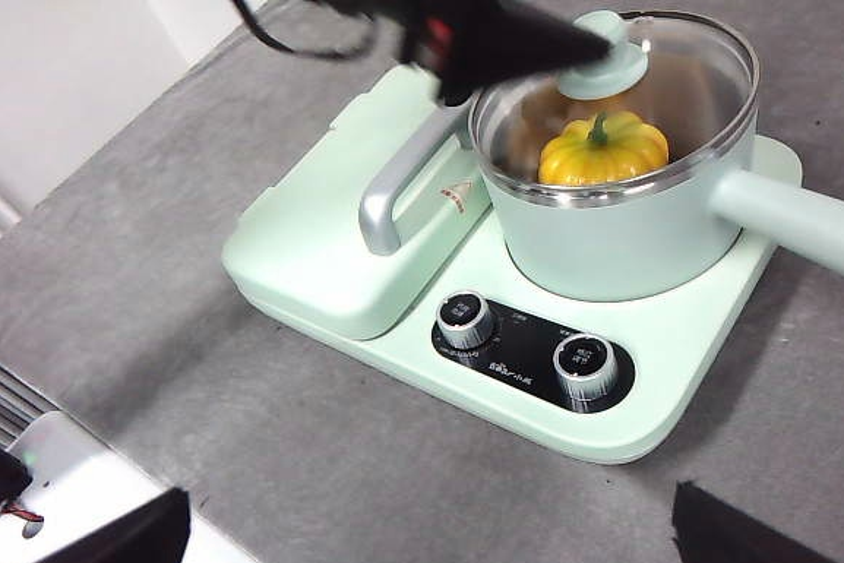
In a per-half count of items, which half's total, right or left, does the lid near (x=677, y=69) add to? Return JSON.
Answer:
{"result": "right"}
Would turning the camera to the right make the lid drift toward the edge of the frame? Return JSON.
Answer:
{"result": "no"}
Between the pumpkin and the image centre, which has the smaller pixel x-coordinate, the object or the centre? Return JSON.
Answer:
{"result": "the centre"}
